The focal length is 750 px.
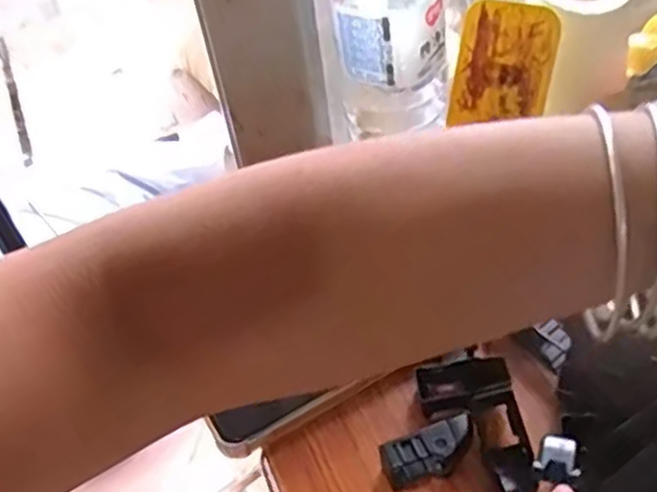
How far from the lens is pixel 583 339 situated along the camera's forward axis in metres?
0.397

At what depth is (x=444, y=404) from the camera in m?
0.400

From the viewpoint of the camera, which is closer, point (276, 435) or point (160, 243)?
point (160, 243)

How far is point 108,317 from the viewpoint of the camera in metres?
0.182

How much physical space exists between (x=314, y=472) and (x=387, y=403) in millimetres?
60

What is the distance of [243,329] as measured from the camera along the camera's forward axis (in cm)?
19.0

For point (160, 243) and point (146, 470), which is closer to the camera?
point (160, 243)

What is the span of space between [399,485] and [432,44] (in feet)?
0.821

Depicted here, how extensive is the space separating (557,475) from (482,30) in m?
0.264

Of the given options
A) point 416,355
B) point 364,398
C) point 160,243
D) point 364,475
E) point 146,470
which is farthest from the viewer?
point 146,470

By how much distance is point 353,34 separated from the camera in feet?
1.411

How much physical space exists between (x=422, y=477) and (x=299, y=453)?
65mm

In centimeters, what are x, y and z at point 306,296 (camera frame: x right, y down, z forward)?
(-0.6, 1.3, 18.9)

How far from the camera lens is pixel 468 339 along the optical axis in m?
0.205

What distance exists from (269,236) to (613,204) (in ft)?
0.268

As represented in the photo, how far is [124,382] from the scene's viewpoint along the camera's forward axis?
185 millimetres

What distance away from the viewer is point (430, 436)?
37.1cm

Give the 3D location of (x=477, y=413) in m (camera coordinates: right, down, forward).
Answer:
(0.079, 0.089, 0.396)

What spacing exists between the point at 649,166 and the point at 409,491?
254 millimetres

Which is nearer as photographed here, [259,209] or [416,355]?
[259,209]

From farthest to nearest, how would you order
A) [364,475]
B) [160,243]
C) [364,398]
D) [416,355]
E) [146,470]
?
[146,470], [364,398], [364,475], [416,355], [160,243]

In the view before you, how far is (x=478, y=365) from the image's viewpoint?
0.414m

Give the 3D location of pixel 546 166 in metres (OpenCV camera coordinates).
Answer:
(0.052, -0.019, 0.178)
